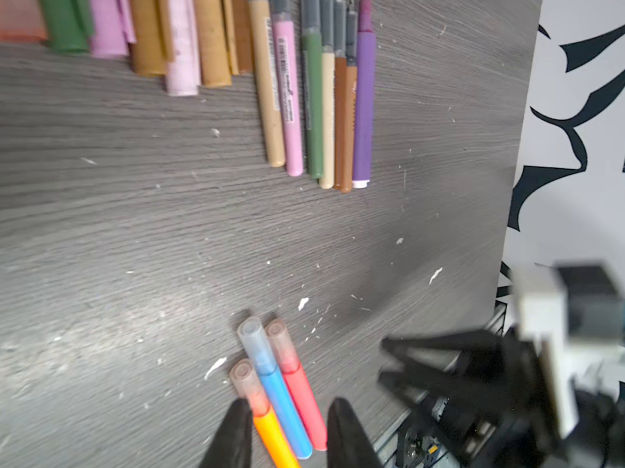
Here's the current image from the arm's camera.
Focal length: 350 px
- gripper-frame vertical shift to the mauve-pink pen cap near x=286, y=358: 4 inches down
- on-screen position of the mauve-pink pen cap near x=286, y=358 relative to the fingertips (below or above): above
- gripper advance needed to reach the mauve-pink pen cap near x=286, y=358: 4 inches
